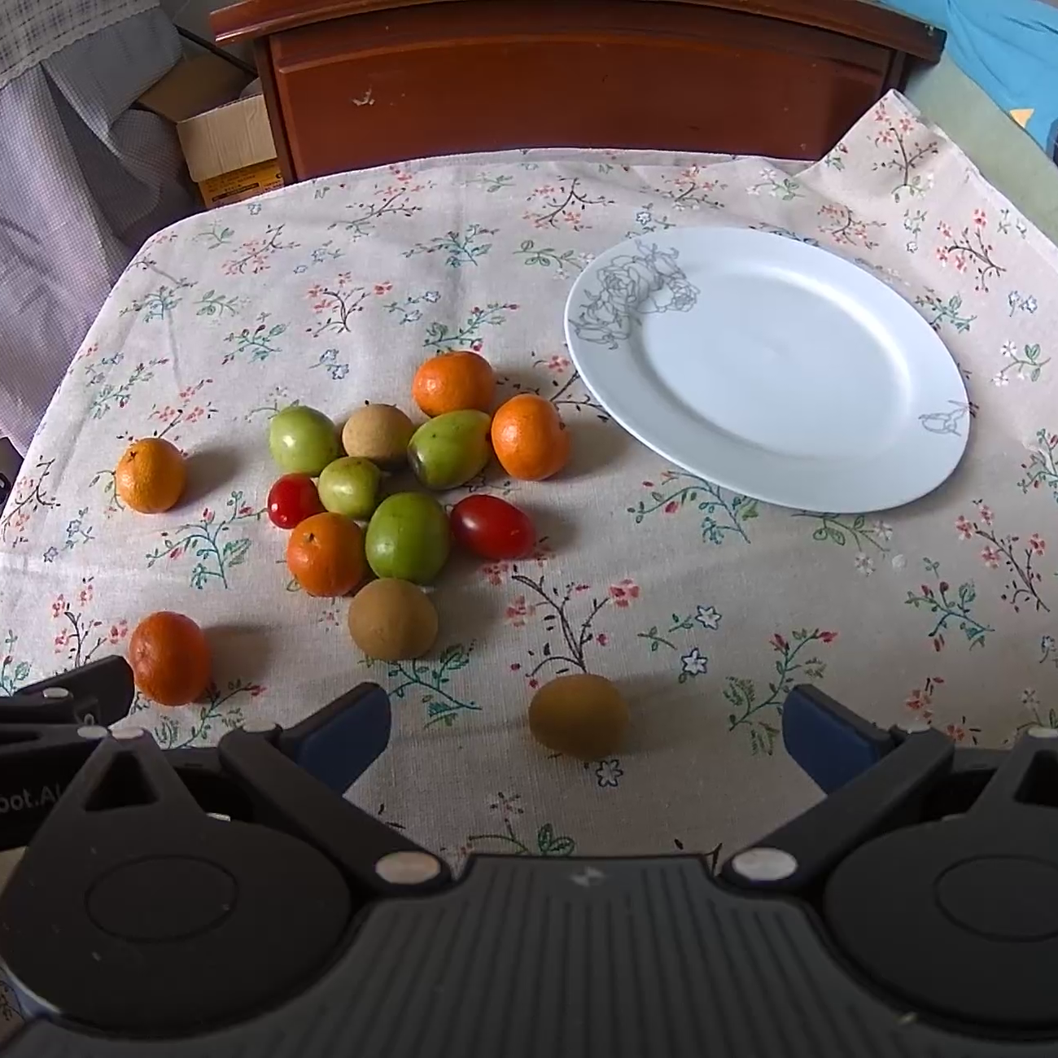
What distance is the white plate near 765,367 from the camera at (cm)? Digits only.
27.2
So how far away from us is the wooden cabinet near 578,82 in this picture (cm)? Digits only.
31.8
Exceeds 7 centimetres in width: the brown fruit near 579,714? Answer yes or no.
no
